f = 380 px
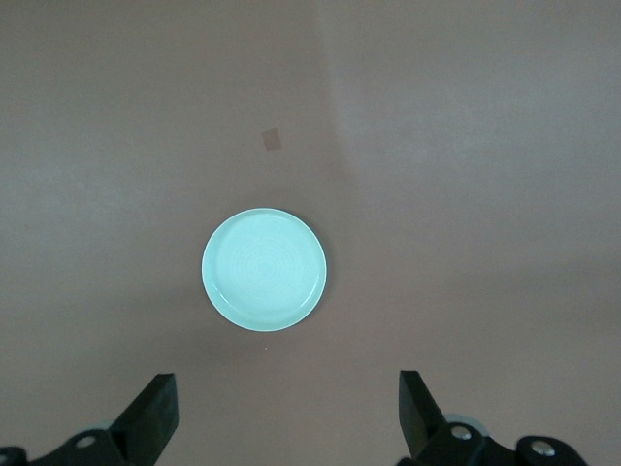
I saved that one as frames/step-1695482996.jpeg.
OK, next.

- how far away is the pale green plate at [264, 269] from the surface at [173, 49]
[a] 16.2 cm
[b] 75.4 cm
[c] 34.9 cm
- c
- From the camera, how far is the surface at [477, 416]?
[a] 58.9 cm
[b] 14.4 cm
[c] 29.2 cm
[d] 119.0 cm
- a
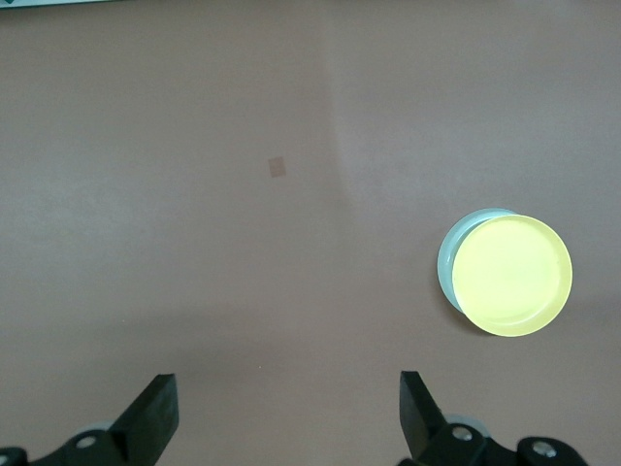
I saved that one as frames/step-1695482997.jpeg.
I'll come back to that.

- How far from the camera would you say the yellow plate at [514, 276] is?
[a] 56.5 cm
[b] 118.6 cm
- a
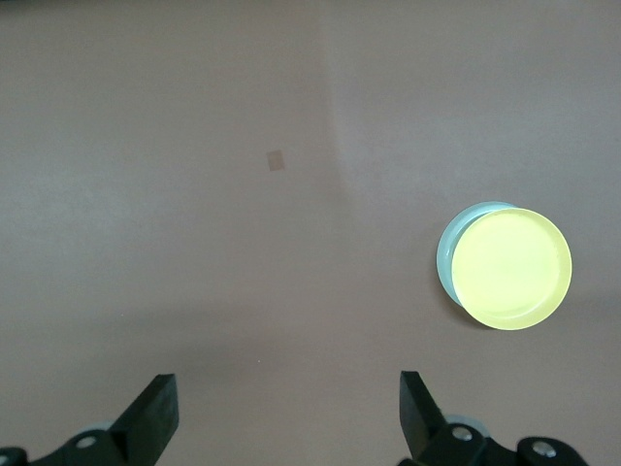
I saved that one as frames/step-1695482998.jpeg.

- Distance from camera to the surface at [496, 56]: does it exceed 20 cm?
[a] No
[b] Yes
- b
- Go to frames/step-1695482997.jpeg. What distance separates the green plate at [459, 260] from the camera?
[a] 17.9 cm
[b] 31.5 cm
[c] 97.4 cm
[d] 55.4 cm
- d
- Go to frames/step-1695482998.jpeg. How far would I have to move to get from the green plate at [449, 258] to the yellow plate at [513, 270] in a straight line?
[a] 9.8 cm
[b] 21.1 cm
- a
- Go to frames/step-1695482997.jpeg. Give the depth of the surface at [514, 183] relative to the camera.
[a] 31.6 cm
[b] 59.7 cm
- b
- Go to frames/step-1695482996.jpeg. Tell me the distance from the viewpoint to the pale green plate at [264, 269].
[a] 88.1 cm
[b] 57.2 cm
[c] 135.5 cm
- b
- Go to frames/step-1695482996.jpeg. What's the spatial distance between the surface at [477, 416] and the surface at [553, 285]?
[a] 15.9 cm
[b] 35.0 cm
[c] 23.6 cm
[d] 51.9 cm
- c
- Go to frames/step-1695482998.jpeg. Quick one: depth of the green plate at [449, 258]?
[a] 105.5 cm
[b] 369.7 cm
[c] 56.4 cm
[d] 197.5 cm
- c
